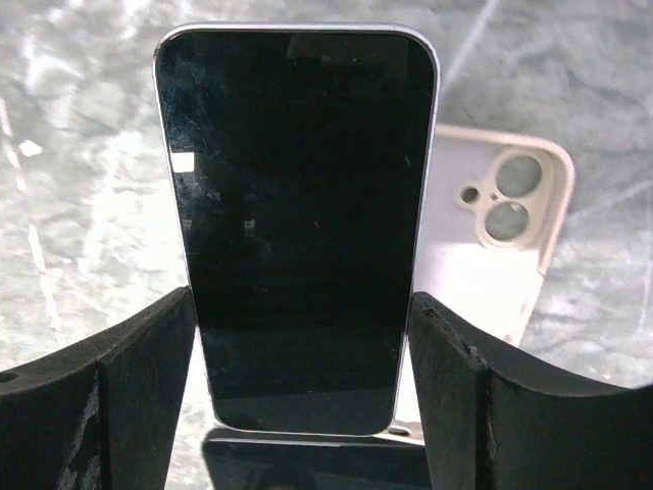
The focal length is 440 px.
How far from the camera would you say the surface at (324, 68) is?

Depth: 11 centimeters.

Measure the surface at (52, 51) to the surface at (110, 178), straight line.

The distance is about 5 centimeters.

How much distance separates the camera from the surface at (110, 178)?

Close to 19 centimeters.

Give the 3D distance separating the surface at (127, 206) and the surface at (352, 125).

Just about 12 centimeters.

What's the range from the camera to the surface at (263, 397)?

It's 16 centimeters away.

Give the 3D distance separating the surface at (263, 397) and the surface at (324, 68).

About 12 centimeters, straight-line.

